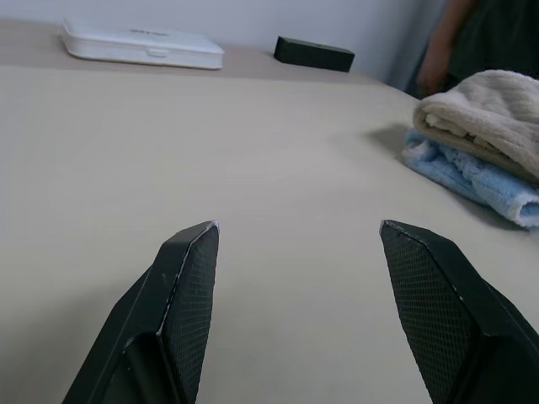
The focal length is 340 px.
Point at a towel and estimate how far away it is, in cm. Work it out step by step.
Location: (468, 176)
Opposite edges: (464, 196), (483, 160)
Apparent size = sqrt((483 - 464)^2 + (196 - 160)^2) = 41 px
Actual size: about 3.7 cm
Depth = focal length * actual size / apparent size = 340 * 3.7 / 41 = 30.7 cm
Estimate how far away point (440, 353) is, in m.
0.07
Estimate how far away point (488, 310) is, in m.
0.06
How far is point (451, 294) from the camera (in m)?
0.07
